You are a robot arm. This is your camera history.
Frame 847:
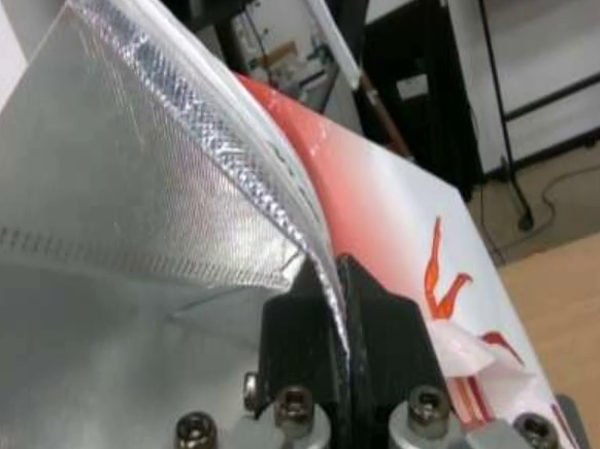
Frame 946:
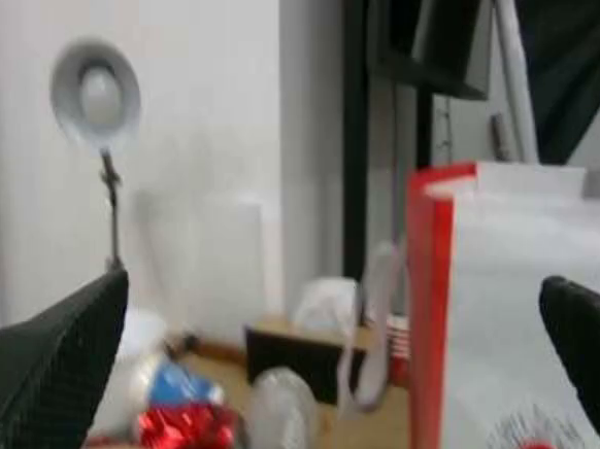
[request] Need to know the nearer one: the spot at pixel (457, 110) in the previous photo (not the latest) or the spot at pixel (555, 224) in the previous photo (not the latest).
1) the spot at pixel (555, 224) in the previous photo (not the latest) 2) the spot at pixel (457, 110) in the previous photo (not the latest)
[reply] 1
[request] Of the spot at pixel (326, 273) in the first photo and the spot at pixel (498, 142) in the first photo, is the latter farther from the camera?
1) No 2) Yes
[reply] 2
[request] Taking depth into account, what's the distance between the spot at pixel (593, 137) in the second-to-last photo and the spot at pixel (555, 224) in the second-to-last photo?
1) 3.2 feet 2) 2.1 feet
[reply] 2
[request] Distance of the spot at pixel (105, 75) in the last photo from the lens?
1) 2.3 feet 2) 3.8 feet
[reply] 1
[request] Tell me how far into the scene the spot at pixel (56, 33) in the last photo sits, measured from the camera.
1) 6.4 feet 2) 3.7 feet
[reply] 2
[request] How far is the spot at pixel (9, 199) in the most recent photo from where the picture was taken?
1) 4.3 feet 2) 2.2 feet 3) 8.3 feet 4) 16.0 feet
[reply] 1
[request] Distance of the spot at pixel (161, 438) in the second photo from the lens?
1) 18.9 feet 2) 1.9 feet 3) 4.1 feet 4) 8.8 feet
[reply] 2
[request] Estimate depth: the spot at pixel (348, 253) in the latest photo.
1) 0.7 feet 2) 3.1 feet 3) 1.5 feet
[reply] 2
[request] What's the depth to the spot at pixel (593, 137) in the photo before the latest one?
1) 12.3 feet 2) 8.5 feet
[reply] 2
